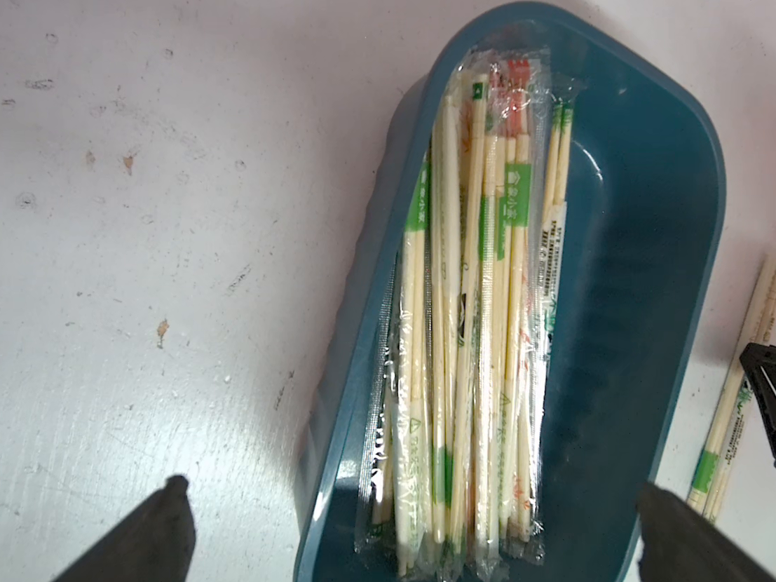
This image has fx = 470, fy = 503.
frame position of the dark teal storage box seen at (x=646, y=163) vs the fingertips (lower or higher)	higher
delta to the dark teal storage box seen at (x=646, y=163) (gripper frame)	125 mm right, 16 mm up and 176 mm forward
